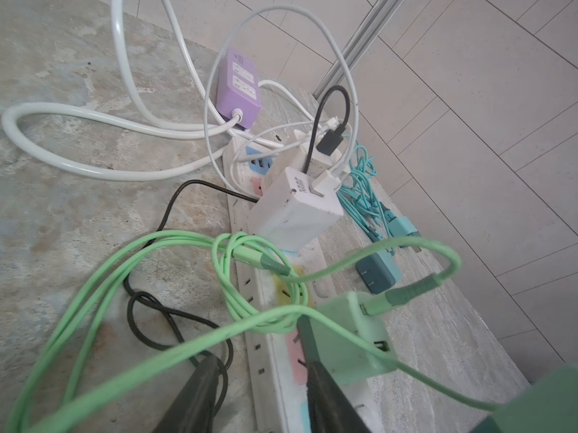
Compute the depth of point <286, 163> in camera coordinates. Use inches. approximately 8 in
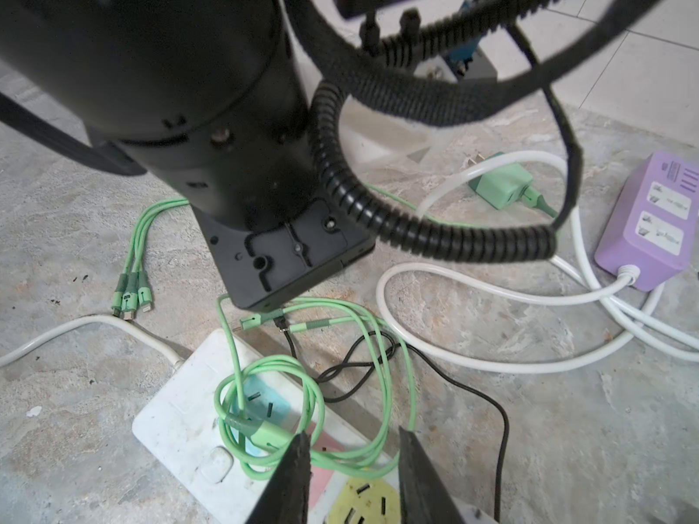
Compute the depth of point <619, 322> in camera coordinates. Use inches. approximately 9 in
